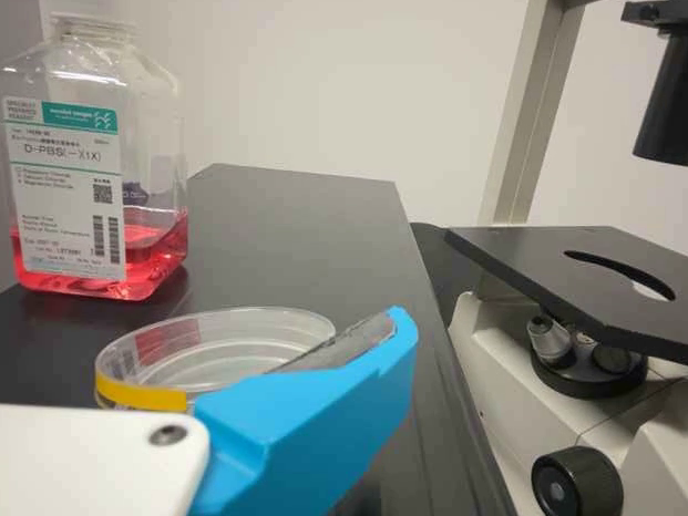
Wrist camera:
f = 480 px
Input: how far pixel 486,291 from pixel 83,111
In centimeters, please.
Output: around 32.8 centimetres
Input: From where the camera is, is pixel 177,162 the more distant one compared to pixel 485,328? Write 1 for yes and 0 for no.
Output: 0
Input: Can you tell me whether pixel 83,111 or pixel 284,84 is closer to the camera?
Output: pixel 83,111
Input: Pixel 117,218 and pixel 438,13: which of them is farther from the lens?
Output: pixel 438,13
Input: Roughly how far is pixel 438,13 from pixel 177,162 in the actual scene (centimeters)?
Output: around 84.1 centimetres
